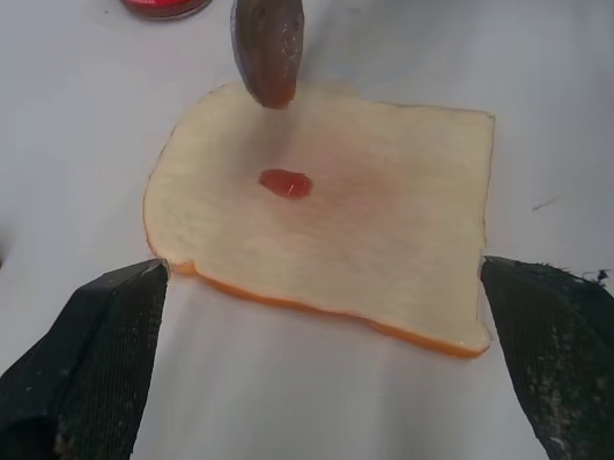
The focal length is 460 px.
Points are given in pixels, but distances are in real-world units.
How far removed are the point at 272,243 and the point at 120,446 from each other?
4.22 inches

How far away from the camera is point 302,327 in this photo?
0.162 meters

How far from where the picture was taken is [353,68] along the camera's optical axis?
0.784 ft

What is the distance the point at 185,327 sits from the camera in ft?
0.533

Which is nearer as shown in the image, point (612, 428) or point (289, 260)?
point (612, 428)

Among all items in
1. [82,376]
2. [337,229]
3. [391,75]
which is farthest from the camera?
[391,75]

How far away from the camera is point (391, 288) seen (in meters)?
0.164

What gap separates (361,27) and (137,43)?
5.00 inches

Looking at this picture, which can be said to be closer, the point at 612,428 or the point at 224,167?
the point at 612,428

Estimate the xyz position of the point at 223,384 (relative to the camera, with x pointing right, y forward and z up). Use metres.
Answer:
(-0.028, 0.152, -0.052)

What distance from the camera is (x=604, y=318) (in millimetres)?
69

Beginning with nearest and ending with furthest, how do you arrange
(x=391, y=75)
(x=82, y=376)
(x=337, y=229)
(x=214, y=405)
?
(x=82, y=376) < (x=214, y=405) < (x=337, y=229) < (x=391, y=75)

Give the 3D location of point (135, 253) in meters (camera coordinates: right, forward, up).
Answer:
(-0.068, 0.178, -0.010)

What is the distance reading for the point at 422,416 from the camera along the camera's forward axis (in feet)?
0.483

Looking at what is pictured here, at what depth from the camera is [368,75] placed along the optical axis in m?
0.236

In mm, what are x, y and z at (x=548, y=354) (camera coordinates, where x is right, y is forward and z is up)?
(41, 79, -21)

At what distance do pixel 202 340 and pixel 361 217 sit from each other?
75mm

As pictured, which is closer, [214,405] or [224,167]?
[214,405]

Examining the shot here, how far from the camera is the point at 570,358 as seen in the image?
73 millimetres

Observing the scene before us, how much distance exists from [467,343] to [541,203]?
0.077 metres

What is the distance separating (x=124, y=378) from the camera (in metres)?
0.075

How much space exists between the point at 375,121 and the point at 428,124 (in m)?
0.023

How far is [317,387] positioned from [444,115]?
130mm
